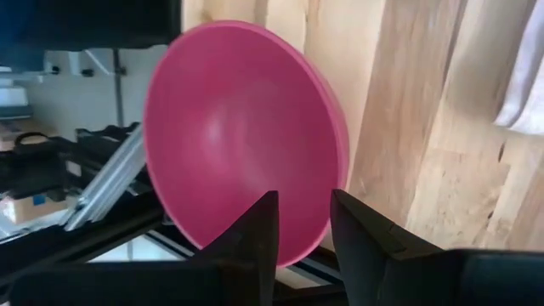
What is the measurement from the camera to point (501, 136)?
15.7 cm

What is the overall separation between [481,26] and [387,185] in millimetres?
110

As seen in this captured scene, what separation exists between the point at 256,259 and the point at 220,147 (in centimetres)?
17.5

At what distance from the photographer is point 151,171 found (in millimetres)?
209

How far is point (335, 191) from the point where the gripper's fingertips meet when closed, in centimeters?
1.4

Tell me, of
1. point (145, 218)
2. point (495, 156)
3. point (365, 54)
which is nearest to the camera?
point (495, 156)

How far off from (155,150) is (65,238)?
0.118 m

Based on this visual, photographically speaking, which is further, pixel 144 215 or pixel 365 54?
pixel 144 215

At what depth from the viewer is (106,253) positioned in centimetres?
25.0

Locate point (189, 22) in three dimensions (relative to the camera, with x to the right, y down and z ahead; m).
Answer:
(-0.084, -0.127, 0.266)

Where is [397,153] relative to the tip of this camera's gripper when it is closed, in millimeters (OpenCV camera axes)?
(73, -19, 81)

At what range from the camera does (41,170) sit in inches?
15.71

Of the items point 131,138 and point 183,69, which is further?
point 131,138

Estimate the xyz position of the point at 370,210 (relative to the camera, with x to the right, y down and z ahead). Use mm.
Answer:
(28, 17, 83)

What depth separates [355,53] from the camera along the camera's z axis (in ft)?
0.627

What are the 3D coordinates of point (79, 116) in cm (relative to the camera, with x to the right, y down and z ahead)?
(-142.3, -26.4, 196.7)

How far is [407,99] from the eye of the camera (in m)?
0.180

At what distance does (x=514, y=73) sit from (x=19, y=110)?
3.087m

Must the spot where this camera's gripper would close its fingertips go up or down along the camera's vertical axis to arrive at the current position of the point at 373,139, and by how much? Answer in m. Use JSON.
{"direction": "up", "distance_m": 0.028}

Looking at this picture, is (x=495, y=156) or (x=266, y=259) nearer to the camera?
(x=266, y=259)

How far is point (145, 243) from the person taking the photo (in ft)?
0.983

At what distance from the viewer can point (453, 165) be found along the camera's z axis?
0.173m

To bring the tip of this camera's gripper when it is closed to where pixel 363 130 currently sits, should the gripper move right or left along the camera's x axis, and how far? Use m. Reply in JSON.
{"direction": "right", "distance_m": 0.052}

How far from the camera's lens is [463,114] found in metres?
0.165

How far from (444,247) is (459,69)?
0.117 meters

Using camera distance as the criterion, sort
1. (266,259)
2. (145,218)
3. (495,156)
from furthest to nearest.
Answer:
1. (145,218)
2. (495,156)
3. (266,259)

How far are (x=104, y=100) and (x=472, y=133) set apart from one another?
2043 millimetres
